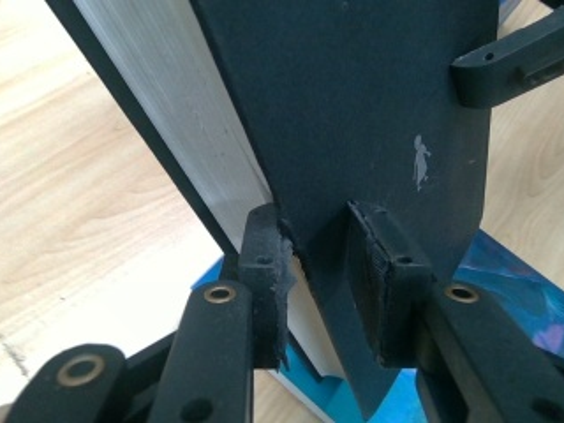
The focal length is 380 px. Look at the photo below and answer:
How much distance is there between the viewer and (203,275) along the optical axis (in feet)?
0.82

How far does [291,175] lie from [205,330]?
0.04m

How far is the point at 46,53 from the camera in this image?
307 mm

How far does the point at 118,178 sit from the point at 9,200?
0.07m

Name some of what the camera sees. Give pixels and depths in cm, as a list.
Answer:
- black book (344,106): 9.2 cm

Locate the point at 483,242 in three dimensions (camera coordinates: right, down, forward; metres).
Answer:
(0.142, 0.022, 0.270)

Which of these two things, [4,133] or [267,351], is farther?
[4,133]

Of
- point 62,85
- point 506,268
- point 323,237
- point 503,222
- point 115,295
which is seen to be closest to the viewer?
point 323,237

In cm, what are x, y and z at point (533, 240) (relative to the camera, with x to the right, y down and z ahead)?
(21.0, 2.4, 32.1)

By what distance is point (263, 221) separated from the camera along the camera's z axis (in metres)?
0.08

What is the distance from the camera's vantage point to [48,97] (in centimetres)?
28.9

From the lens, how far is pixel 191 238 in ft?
0.86

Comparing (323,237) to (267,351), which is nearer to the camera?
(267,351)

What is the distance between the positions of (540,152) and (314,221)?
37.2 cm

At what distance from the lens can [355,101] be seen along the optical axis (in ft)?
0.31

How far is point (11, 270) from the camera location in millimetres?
230

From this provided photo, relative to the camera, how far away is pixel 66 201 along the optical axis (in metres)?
0.26

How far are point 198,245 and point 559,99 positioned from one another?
412mm
